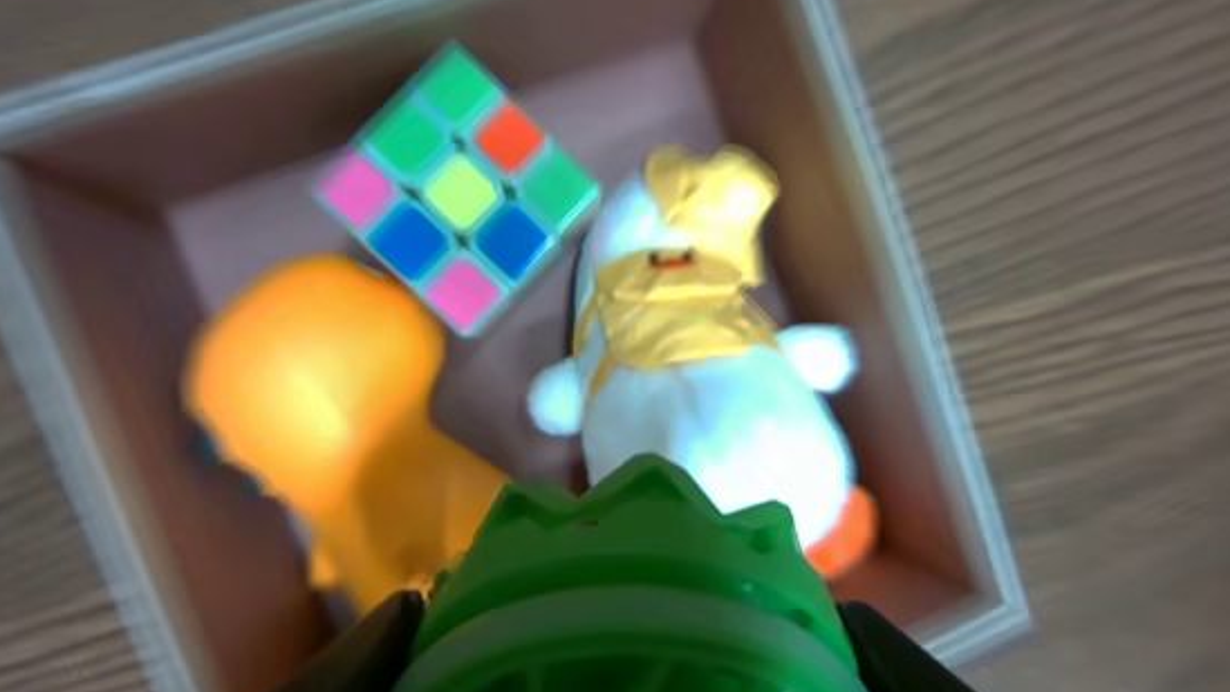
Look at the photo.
<question>Give your best guess for how wide the colourful cube is. Give it in mm.</question>
<answer>59 millimeters</answer>
<question>What is the distance between the camera and the white plush duck? Give it in mm.</question>
<answer>198 millimeters</answer>
